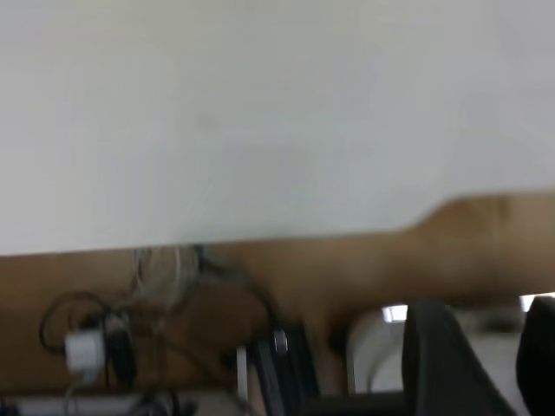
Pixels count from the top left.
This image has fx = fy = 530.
viewer distance to the spot at pixel (x=93, y=64) ... 0.442 m.
the spot at pixel (x=324, y=199) z distance from camera ... 0.439 m.
sensor-to-spot at pixel (x=478, y=161) distance ... 0.439 m.
